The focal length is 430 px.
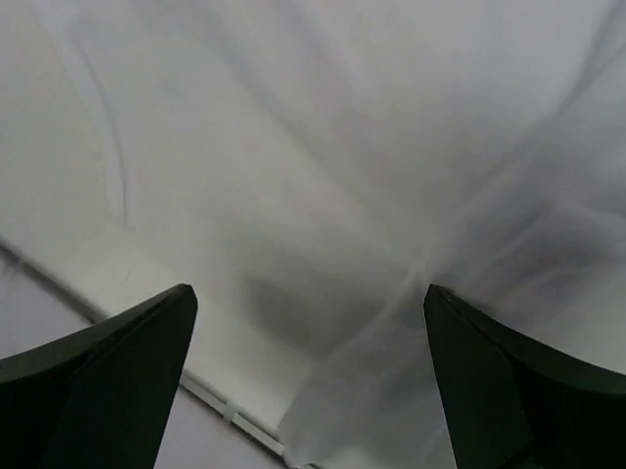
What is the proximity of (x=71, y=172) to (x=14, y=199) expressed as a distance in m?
0.057

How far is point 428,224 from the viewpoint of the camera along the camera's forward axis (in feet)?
0.494

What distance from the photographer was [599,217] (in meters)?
0.127

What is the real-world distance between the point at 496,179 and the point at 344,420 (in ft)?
0.421

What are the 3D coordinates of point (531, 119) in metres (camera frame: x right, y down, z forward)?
(0.066, -0.034, 0.127)

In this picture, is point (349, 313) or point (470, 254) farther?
point (349, 313)

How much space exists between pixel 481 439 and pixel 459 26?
114mm

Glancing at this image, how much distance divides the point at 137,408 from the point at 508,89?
135 millimetres

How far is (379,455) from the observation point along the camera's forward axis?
0.194 meters

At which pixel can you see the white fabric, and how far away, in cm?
(356, 411), 19.2 cm

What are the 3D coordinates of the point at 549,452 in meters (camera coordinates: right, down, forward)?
(0.038, 0.035, 0.066)

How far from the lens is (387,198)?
15.4cm

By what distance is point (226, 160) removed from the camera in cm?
17.8

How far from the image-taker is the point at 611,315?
134 mm

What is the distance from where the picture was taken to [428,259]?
0.155 metres

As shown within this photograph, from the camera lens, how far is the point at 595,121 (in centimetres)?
12.0

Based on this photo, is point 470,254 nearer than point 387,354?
Yes

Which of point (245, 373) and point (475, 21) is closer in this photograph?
point (475, 21)
